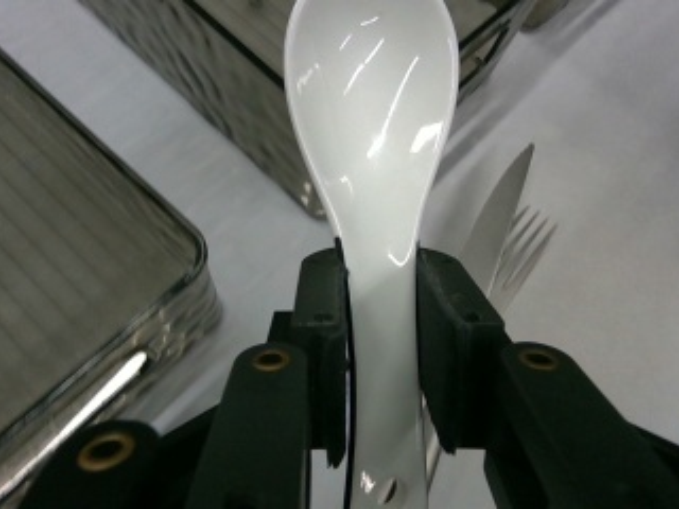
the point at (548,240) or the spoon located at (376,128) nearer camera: the spoon located at (376,128)
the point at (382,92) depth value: 0.08 m
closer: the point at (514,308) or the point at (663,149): the point at (514,308)
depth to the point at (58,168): 0.22 m
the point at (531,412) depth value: 0.05 m
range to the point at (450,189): 0.24 m
